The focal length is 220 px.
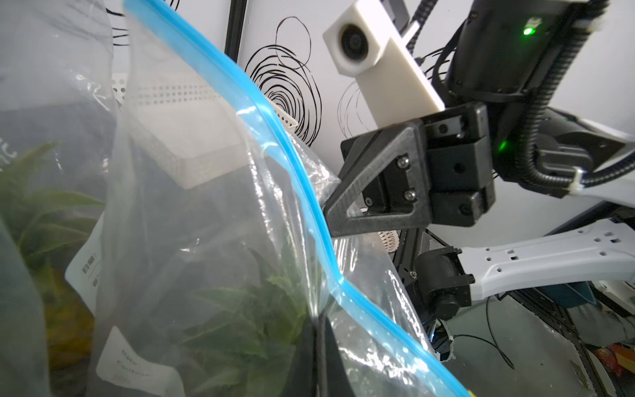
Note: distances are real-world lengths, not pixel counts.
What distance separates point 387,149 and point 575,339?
925 mm

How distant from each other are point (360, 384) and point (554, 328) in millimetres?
863

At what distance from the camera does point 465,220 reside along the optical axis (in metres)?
0.139

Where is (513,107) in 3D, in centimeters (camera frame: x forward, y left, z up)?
(16.5, -14.8, 6.5)

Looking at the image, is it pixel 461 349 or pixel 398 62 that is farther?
pixel 461 349

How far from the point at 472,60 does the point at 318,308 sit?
0.635 ft

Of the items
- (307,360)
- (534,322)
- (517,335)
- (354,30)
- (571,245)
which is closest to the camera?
(307,360)

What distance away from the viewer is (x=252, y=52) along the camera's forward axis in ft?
2.277

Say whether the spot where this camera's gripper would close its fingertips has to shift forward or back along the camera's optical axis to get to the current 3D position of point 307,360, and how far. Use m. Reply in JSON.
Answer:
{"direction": "back", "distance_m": 0.027}

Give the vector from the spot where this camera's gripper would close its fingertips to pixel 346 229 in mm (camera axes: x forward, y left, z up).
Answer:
(36, -18, 34)

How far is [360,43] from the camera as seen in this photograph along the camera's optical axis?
13.4 centimetres

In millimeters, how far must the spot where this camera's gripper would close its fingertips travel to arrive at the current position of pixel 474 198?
116

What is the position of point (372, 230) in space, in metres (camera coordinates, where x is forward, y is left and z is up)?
(0.140, -0.036, -0.018)

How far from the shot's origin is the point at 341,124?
66.2cm

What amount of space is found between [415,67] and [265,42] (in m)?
0.674

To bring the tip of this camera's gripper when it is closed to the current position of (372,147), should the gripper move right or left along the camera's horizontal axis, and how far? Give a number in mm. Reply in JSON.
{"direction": "right", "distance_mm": 37}

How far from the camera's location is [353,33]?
13.3 centimetres

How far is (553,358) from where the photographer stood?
52.8 cm

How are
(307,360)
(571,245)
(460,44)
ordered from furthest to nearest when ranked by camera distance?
1. (571,245)
2. (460,44)
3. (307,360)

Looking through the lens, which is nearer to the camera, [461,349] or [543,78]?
[543,78]

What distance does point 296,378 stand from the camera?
6.2 cm

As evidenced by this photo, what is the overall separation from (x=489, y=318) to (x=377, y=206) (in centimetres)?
57.7

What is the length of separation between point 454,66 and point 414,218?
0.124 m

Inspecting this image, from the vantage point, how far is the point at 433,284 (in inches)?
13.42

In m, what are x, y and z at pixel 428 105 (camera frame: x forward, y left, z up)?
(0.146, -0.074, 0.059)

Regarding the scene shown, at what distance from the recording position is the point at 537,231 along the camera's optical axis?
1.817 feet

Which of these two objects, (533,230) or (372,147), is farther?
(533,230)
